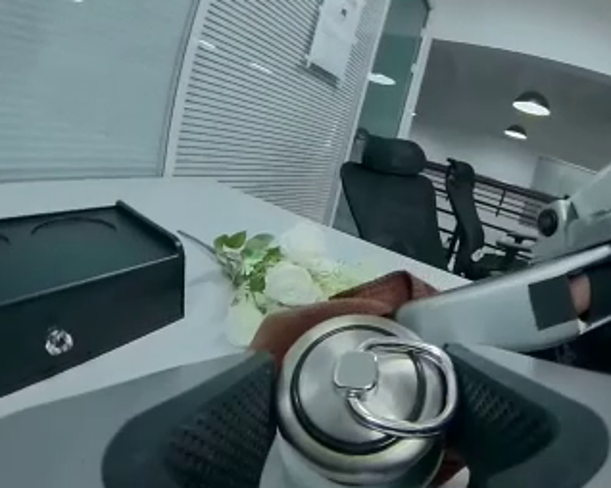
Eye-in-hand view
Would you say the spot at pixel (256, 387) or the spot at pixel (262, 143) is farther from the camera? spot at pixel (262, 143)
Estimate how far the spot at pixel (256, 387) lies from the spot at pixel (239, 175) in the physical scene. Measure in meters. 1.08
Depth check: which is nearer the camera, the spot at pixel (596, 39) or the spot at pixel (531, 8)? spot at pixel (596, 39)
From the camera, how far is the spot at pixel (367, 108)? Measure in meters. 1.75
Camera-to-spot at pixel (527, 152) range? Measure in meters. 2.88
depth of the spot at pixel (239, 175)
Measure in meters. 1.09
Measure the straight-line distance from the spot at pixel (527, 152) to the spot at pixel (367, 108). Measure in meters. 2.65
